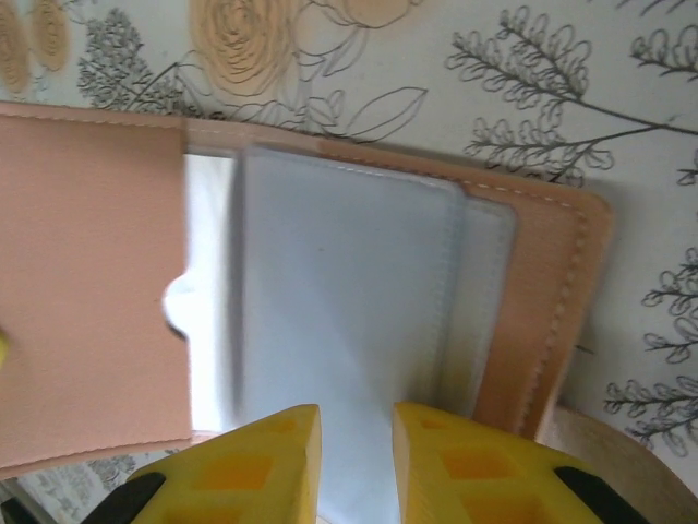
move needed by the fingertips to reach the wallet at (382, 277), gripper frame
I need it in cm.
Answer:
1 to the right, 3 up, 1 forward
